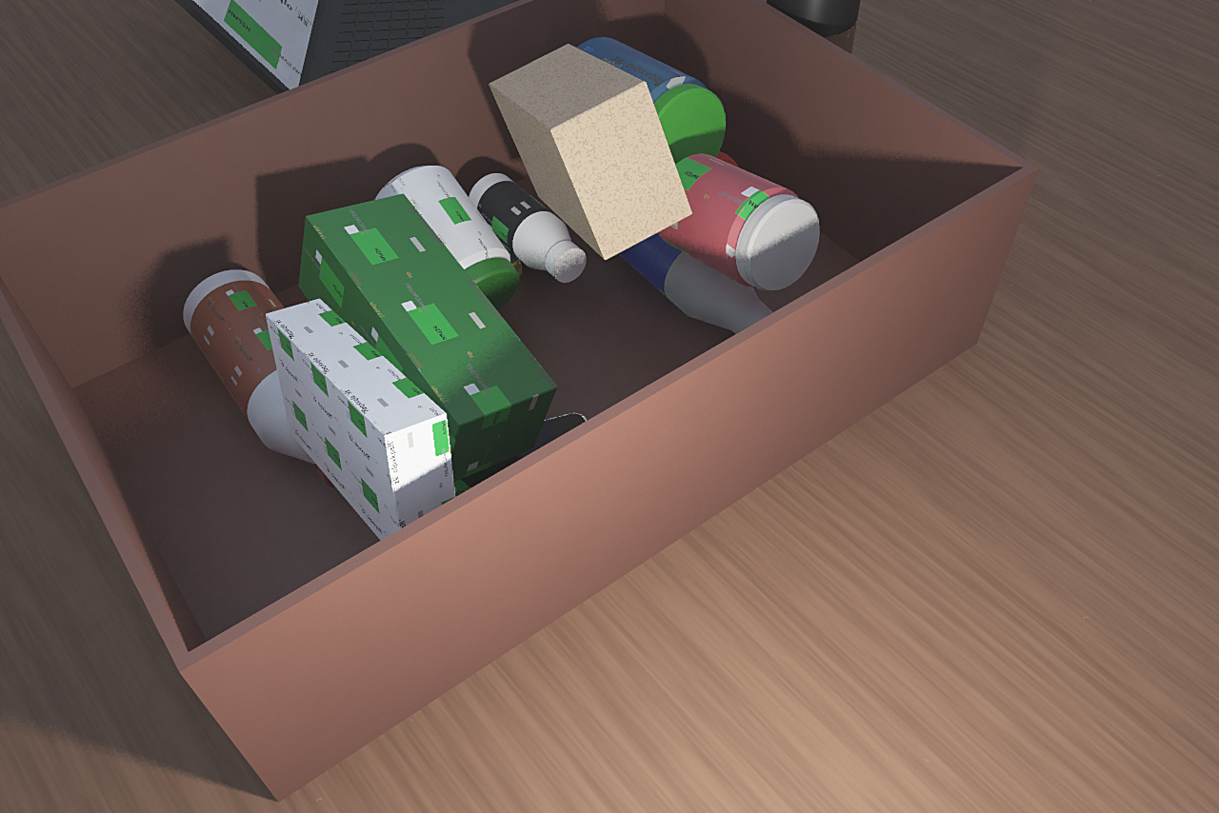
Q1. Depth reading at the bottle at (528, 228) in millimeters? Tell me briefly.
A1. 819mm.

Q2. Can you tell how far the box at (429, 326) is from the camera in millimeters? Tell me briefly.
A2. About 689mm from the camera.

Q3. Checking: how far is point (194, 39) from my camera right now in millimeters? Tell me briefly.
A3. 1145mm, roughly.

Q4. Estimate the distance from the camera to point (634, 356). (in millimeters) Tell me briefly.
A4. 823mm, roughly.

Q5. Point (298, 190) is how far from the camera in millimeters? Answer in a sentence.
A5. That's 829mm.

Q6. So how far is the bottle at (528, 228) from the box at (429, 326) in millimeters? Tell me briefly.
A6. Around 166mm, point to point.

